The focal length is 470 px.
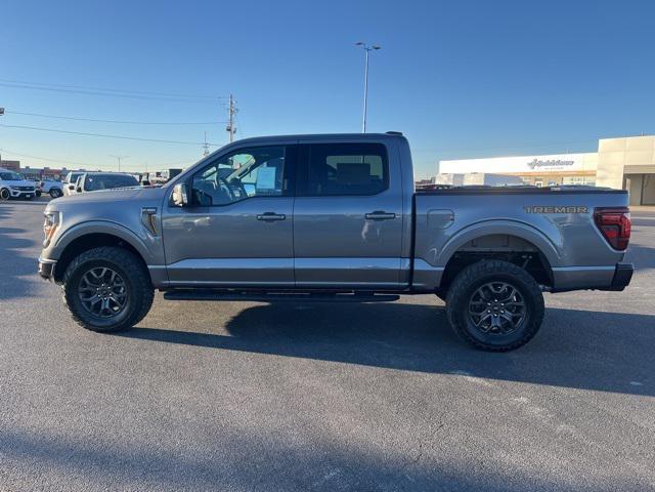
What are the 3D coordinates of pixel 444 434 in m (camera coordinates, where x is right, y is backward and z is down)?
(0.80, -3.23, 1.28)

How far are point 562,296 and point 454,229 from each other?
11.7 feet

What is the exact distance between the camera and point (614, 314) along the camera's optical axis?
6.28 meters

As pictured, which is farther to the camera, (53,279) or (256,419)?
(53,279)

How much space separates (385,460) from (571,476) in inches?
42.5

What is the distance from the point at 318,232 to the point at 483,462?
8.60ft

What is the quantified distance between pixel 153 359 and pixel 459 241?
3164mm

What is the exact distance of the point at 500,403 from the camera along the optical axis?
145 inches

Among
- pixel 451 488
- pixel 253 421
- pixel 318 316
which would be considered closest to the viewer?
pixel 451 488

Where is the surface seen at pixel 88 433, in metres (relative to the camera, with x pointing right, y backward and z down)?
(-1.60, -3.17, 1.25)

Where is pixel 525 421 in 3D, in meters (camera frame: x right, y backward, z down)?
(1.42, -3.41, 1.26)

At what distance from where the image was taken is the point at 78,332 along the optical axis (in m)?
5.16

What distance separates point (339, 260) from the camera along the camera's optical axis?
4.86m

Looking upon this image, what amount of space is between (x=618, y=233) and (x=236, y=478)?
13.4 ft

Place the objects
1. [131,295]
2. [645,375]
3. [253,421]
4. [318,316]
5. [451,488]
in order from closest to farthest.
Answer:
[451,488]
[253,421]
[645,375]
[131,295]
[318,316]

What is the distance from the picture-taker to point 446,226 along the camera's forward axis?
15.4 feet

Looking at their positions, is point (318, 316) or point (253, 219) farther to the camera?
point (318, 316)

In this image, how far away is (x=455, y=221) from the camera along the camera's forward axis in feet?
15.4

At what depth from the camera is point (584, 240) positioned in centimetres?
460

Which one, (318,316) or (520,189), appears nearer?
(520,189)

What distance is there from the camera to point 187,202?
4.82 metres

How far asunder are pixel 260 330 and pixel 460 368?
7.26 ft

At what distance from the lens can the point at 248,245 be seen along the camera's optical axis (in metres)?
4.91
